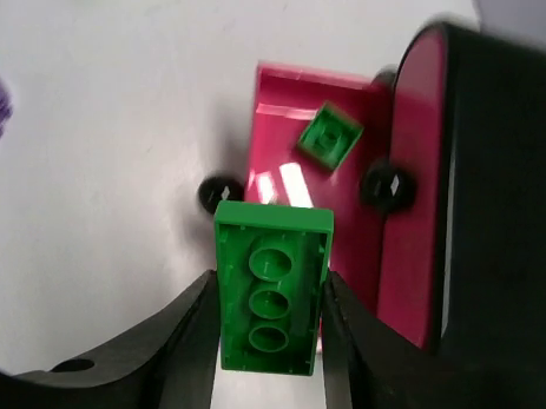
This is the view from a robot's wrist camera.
- Please report the distance between the lens and the spot at <65, 242>. No need to be exact.
- 341 millimeters.
- The spot at <523, 205> vs the spot at <482, 8>: is the first one farther from the camera? (Y/N)
- N
- Looking at this photo, would you say the spot at <188, 232> is nearer to the camera than the spot at <408, 254>? (Y/N)
- N
